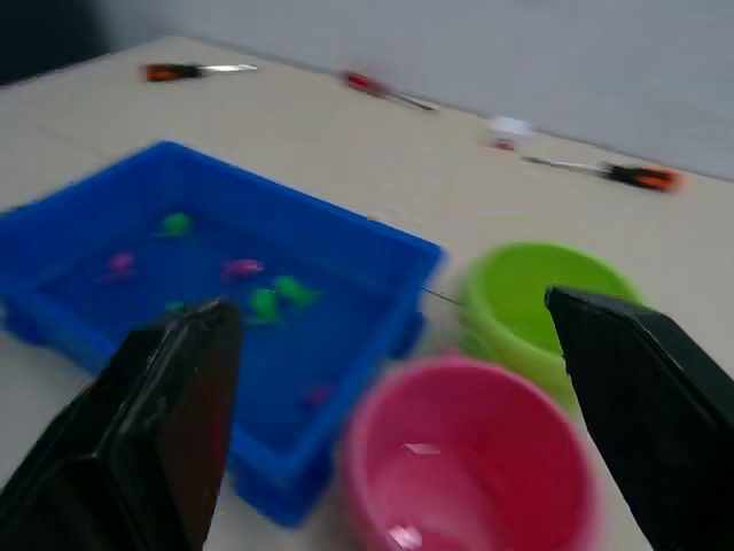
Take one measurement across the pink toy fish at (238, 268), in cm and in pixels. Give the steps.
Real size ≈ 3.4 cm
Edge pixels: (222, 270), (263, 266)
Size in pixels = √((263 - 222)² + (270 - 266)²) = 41 px
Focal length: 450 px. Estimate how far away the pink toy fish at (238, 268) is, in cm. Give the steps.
Distance from the camera = focal length × real size / size in pixels = 450 × 3.4 / 41 = 37.3 cm
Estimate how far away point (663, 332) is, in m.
0.068
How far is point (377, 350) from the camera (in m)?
0.252
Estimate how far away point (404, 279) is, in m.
0.344
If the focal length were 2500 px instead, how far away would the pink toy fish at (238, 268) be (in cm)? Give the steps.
Distance from the camera = focal length × real size / size in pixels = 2500 × 3.4 / 41 = 207.3 cm
